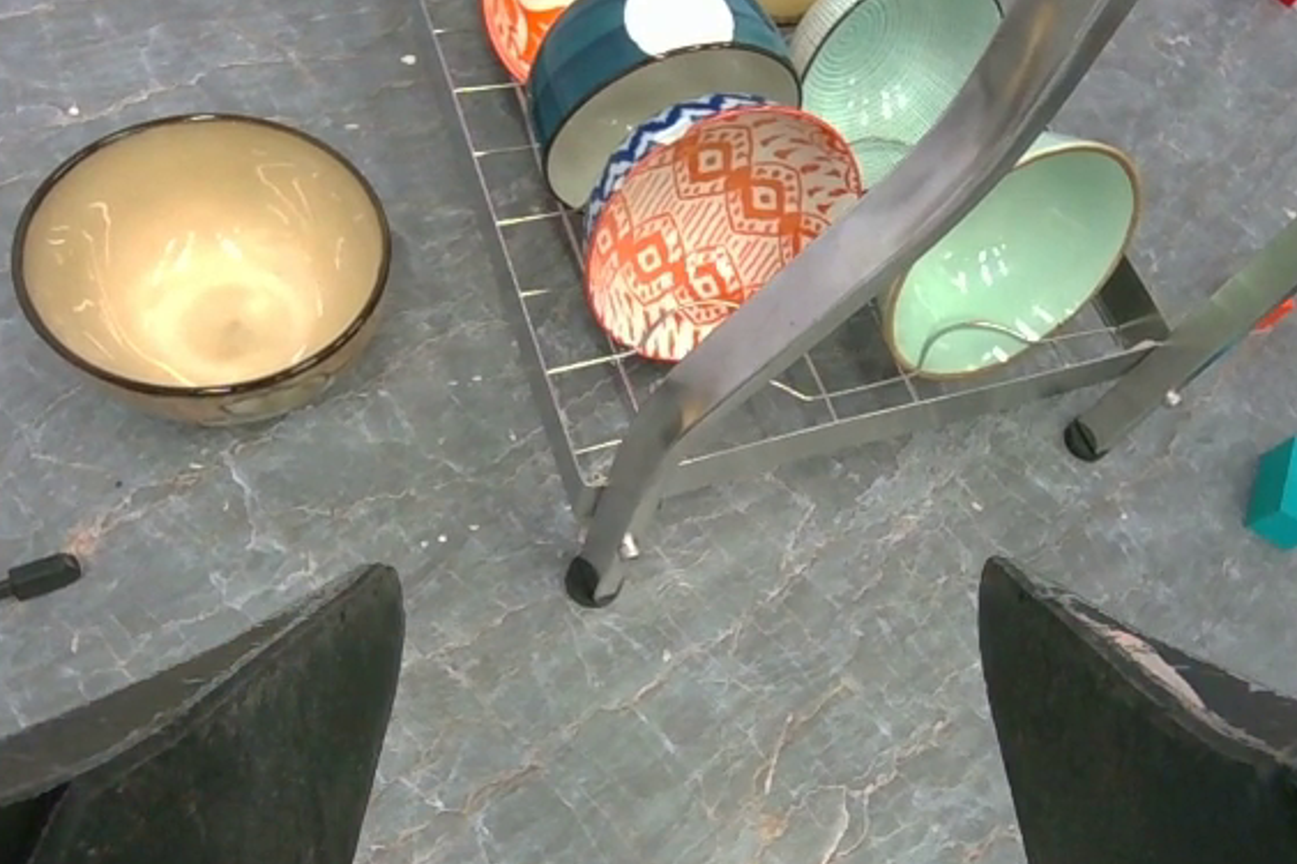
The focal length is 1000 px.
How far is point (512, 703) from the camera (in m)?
0.387
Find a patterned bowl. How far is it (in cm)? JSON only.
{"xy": [747, 185], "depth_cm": 42.6}
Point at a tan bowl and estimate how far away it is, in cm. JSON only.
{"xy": [199, 243], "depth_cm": 41.3}
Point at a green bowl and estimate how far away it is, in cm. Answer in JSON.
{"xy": [1019, 266], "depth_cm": 44.2}
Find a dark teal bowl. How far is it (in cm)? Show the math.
Pixel: (666, 40)
Endpoints: (533, 121), (765, 13)
Size in pixels = √((765 − 533)² + (121 − 13)²) = 256 px
Real size ≈ 9.8 cm
Depth = focal length × real size ÷ size in pixels = 1000 × 9.8 ÷ 256 = 38.3 cm
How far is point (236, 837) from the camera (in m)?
0.094
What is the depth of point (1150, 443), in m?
0.514
